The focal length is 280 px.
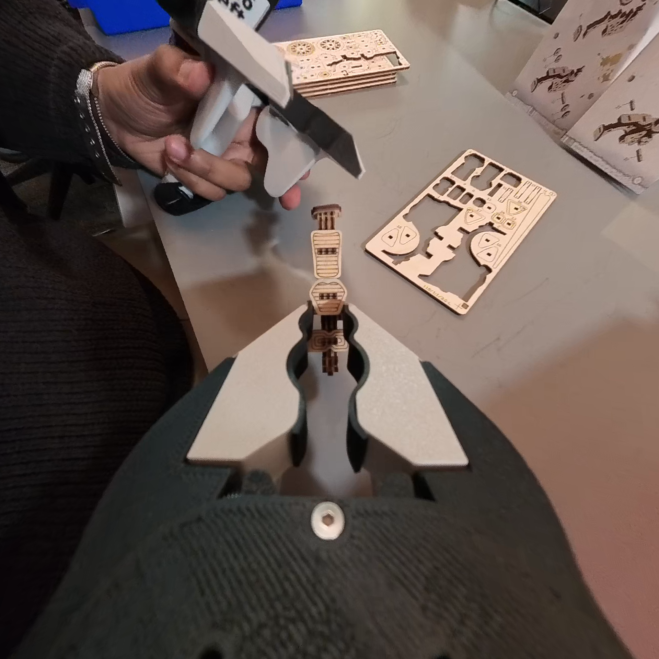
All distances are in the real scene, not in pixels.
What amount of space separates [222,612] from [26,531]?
155 mm

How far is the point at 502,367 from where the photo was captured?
0.183 m

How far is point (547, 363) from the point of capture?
0.604ft

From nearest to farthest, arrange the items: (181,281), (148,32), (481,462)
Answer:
(481,462), (181,281), (148,32)

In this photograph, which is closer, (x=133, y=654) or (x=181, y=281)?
(x=133, y=654)

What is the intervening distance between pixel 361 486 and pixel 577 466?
125mm

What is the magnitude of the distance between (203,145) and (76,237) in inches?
4.54

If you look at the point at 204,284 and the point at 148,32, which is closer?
the point at 204,284

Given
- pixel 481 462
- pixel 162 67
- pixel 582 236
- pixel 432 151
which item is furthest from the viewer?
pixel 432 151

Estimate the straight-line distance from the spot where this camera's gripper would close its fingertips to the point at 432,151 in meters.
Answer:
0.225

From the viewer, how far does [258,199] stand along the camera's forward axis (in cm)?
24.1

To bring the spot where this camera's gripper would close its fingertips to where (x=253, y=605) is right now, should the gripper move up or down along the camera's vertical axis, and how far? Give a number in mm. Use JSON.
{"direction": "down", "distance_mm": 55}

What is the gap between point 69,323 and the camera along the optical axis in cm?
15.9

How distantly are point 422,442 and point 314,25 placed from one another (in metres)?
0.536

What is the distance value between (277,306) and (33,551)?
16.8 cm

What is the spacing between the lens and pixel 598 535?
0.476 feet

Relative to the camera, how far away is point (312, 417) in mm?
167

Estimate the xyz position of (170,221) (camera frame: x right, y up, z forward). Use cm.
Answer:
(-13.2, 8.9, 22.9)

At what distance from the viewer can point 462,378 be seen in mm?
179

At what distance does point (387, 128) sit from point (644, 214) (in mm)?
245

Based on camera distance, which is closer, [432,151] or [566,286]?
[566,286]

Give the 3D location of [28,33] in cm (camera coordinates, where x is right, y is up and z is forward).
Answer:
(-20.7, 20.4, 19.0)

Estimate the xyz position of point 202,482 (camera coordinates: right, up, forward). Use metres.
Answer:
(-0.027, -0.033, 0.059)

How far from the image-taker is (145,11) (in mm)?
343

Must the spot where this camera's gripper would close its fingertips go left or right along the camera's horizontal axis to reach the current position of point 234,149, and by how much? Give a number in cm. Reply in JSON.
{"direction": "left", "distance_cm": 7.1}

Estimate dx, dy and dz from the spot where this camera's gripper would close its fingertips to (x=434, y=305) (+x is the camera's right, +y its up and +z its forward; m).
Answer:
(0.077, 0.003, 0.049)

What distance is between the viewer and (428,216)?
23.7cm
